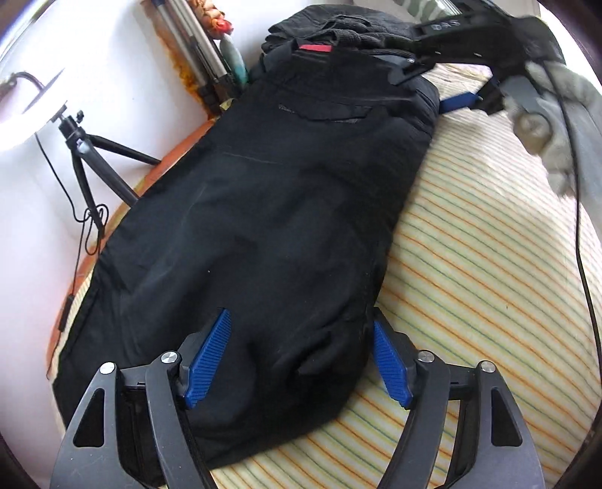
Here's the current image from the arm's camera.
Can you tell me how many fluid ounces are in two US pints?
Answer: 32 US fluid ounces
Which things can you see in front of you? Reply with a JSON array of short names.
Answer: ["black garment", "striped bed cover", "folded dark clothing", "small black tripod", "black cable", "black gripper fingers with blue pads"]
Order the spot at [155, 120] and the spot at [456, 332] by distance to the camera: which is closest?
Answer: The spot at [456, 332].
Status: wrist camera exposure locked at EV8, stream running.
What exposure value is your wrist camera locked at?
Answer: The wrist camera is locked at EV8.
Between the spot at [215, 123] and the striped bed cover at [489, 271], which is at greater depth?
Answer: The spot at [215, 123].
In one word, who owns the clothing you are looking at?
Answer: Unknown
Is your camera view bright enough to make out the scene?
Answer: Yes, the scene is well lit, with a very bright area at the left side.
